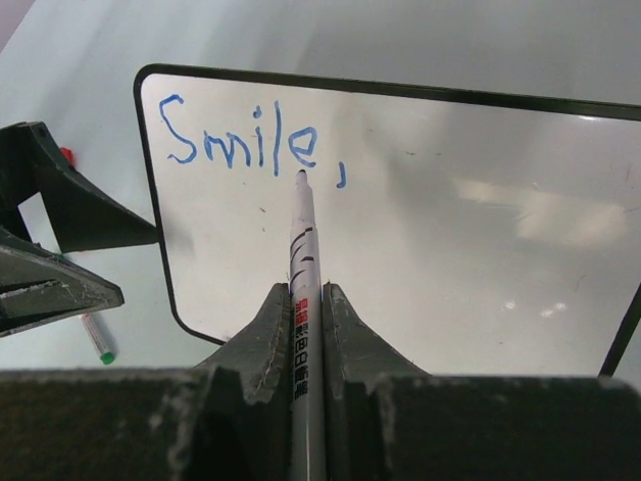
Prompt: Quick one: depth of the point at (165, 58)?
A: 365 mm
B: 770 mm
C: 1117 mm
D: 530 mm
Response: D: 530 mm

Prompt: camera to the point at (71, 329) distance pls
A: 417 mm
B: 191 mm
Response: A: 417 mm

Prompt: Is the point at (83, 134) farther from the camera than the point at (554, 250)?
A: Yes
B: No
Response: A: Yes

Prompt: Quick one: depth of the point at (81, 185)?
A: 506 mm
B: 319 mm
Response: B: 319 mm

